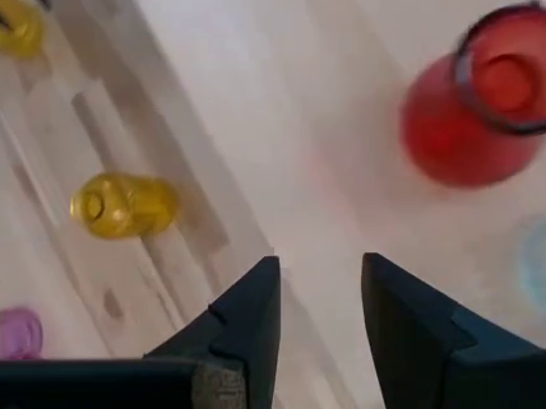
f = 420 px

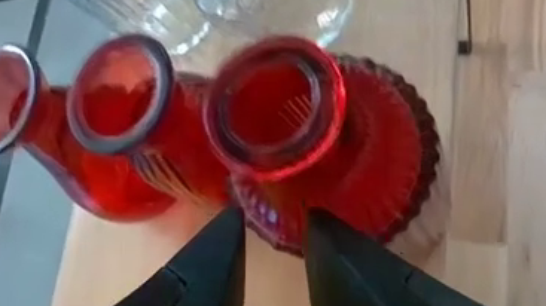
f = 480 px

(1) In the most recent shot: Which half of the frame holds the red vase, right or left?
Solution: Left.
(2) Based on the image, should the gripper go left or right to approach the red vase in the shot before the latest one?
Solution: Right.
